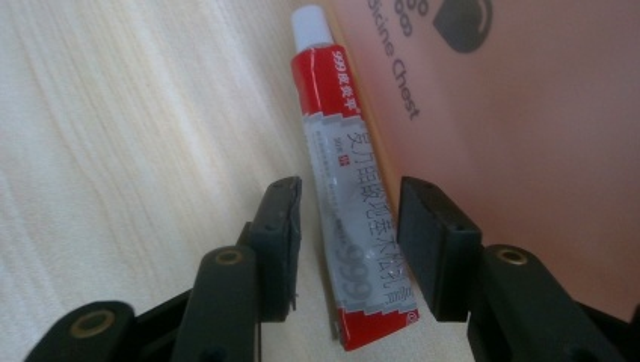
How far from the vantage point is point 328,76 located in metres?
0.124

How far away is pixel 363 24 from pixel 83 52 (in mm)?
103

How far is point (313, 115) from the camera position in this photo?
0.404ft

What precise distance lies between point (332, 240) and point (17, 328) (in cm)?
10.7

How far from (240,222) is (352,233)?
0.043m

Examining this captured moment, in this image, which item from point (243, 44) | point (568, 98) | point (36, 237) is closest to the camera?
point (568, 98)

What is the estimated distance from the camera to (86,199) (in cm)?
11.4

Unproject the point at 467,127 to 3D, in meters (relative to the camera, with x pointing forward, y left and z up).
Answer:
(0.088, -0.040, 0.015)

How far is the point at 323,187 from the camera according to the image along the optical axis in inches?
4.87

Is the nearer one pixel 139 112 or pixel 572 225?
pixel 572 225

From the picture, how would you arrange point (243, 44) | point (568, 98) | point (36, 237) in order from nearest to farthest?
point (568, 98) < point (36, 237) < point (243, 44)

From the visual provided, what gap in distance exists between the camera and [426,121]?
104 millimetres

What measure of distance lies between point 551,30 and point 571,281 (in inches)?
2.20

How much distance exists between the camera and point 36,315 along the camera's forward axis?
0.107 metres

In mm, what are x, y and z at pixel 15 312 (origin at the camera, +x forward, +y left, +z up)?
(105, 98, -43)

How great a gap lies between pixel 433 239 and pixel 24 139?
0.135 meters

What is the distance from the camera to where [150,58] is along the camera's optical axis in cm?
12.5

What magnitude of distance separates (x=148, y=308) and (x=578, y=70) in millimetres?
137

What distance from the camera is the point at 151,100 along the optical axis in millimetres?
123

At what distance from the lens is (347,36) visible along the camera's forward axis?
12.6 cm

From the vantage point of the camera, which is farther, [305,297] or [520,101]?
[305,297]

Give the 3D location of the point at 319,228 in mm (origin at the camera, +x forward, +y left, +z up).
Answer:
(133, 0, -19)

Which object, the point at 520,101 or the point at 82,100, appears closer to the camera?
the point at 520,101
